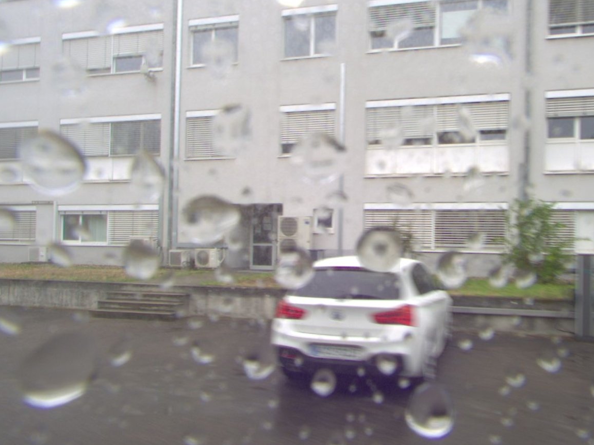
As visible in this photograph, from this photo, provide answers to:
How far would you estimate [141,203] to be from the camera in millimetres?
18444

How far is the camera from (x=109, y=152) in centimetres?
1906

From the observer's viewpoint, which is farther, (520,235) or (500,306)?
(520,235)

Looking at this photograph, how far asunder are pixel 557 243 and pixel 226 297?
9368 mm

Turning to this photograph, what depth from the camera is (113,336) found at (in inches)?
341

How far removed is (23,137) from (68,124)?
206 cm

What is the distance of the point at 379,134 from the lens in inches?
619

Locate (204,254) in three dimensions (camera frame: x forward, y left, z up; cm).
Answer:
(1687, 299, -101)

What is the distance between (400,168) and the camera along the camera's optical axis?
50.9 feet

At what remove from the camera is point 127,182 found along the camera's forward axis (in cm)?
1863

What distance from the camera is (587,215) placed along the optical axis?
13688mm

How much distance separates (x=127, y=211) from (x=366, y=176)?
28.9ft

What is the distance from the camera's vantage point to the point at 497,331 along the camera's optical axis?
9104 millimetres

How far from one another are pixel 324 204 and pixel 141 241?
21.3 ft

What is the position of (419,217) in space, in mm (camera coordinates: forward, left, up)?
(15148, -3755, 141)

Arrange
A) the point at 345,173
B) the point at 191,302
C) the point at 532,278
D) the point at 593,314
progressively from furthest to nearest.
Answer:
the point at 345,173 → the point at 532,278 → the point at 191,302 → the point at 593,314

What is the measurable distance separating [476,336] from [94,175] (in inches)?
604

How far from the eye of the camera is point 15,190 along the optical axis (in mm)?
20295

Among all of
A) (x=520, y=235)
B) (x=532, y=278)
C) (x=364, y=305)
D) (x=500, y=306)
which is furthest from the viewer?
(x=520, y=235)

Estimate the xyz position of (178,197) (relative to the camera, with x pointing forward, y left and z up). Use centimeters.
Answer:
(1778, 401, 83)

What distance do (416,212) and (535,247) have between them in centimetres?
398

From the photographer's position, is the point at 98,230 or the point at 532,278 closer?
the point at 532,278
